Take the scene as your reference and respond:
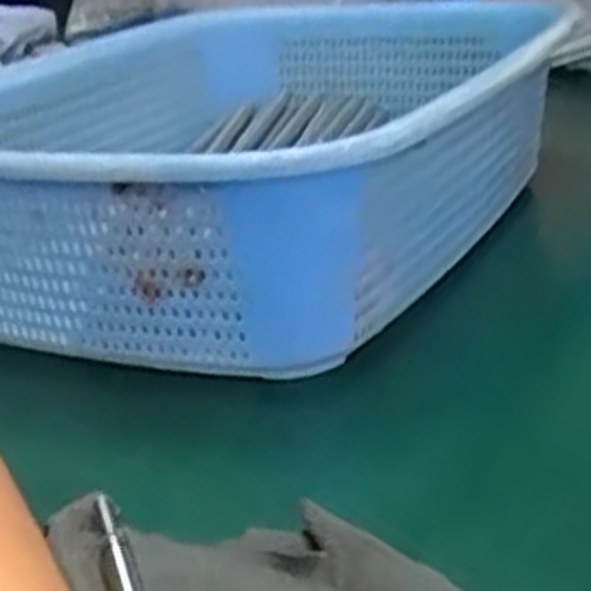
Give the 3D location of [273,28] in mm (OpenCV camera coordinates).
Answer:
(-12, -149, 636)

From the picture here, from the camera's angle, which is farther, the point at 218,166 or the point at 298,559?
the point at 218,166

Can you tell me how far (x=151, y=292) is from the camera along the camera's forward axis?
1.277ft

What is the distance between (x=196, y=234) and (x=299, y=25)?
1.000ft

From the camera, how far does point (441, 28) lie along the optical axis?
1.970 ft

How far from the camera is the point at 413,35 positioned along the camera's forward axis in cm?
61.2

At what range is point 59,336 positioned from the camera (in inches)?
16.45

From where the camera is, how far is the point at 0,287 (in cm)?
41.8

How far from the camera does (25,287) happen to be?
411 millimetres

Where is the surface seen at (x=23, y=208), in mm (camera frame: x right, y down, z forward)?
(-95, -30, 391)

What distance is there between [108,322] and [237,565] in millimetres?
141

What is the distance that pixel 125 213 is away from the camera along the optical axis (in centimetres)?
37.2

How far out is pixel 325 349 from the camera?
393 millimetres

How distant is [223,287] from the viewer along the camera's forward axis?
14.80 inches

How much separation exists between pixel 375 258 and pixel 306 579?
0.475 ft

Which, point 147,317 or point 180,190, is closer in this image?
point 180,190

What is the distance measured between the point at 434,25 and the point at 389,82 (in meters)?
0.039

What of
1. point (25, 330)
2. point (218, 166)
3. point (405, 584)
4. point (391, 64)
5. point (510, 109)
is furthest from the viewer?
point (391, 64)

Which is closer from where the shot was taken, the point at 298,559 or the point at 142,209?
the point at 298,559

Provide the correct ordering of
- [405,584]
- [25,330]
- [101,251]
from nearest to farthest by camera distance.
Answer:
[405,584]
[101,251]
[25,330]

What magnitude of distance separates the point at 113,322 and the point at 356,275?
3.57 inches

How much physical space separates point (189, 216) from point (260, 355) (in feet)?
0.194

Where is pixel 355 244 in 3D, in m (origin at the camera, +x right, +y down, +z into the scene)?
(0.021, -0.017, 0.382)
